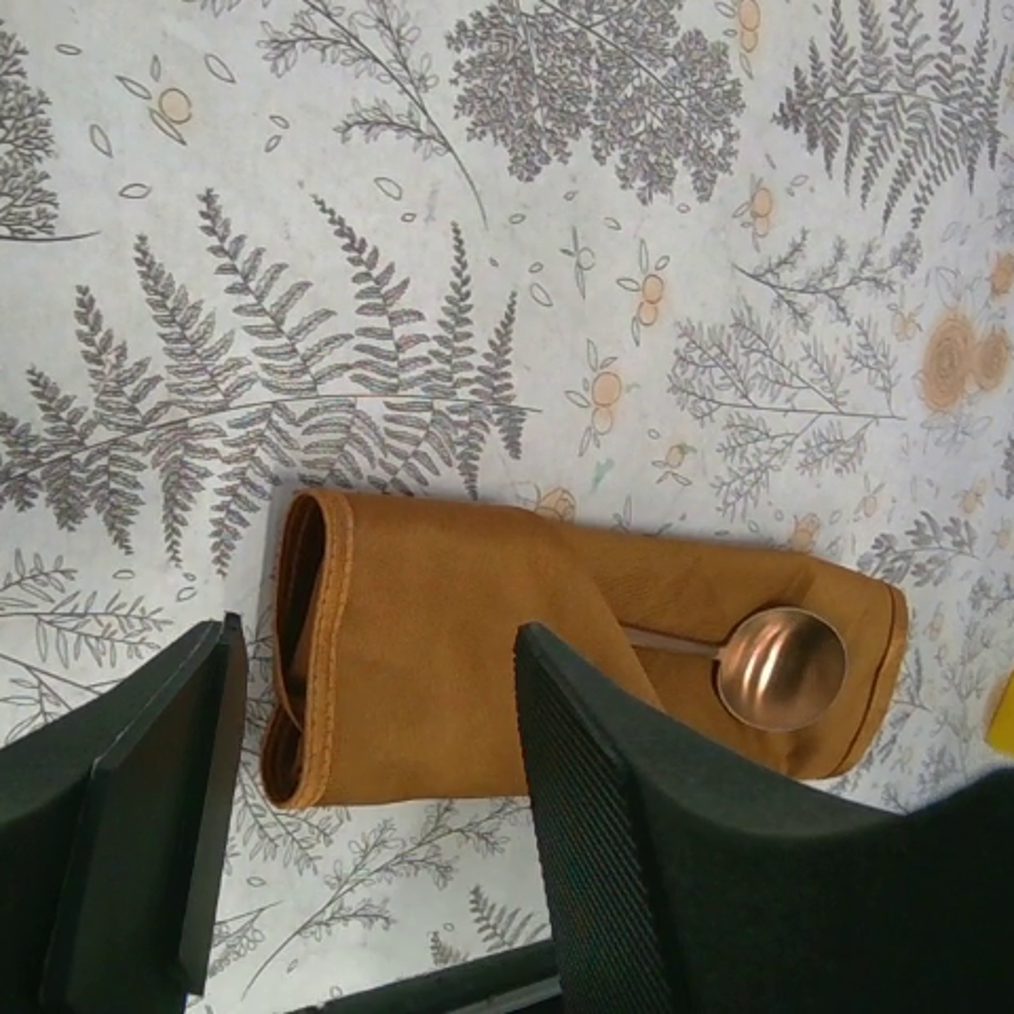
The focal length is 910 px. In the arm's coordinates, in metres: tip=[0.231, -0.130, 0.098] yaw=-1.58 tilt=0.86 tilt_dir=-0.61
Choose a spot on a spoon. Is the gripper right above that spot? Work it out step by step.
Spoon: pixel (782, 655)
Spot straight below the gripper: (178, 532)
Error right in the picture: about 0.222 m
Error up in the picture: about -0.069 m
Picture right, in the arm's axes = (cos(yaw), sin(yaw)) = (cos(-1.58), sin(-1.58)) = (-0.009, -1.000)
Picture up, in the arm's axes = (-sin(yaw), cos(yaw)) = (1.000, -0.009)
Move = error right * picture right + error up * picture up = 0.222 * (-0.009, -1.000) + (-0.069) * (1.000, -0.009) = (-0.071, -0.221) m
Goal = tip + move = (0.231, -0.130) + (-0.071, -0.221) = (0.160, -0.351) m
Distance to move = sqrt((-0.071)^2 + (-0.221)^2) = 0.232 m
Lined up (within 0.02 m)? 0.232 >= 0.02, so no
